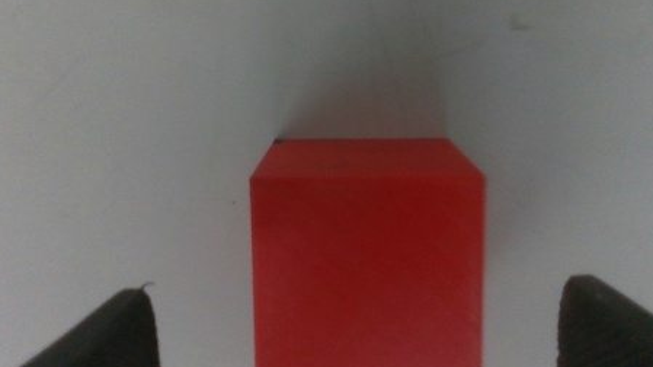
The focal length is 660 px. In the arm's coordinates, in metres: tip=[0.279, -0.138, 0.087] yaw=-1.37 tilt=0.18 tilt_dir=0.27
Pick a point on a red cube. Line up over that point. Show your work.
Red cube: pixel (367, 268)
Where the gripper would land: (364, 305)
Error right in the picture ≈ 0.001 m
Error up in the picture ≈ 0.008 m
Picture right, in the arm's axes = (cos(yaw), sin(yaw)) = (cos(-1.37), sin(-1.37)) = (0.199, -0.980)
Picture up, in the arm's axes = (-sin(yaw), cos(yaw)) = (0.980, 0.199)
Move = error right × picture right + error up × picture up = 0.001 × (0.199, -0.980) + 0.008 × (0.980, 0.199) = (0.008, 0.001) m
New position = tip + move = (0.279, -0.138) + (0.008, 0.001) = (0.287, -0.137) m
Distance to move = √(0.008² + 0.001²) = 0.008 m
Lined up to begin with (within 0.02 m)? 0.008 < 0.02, so yes
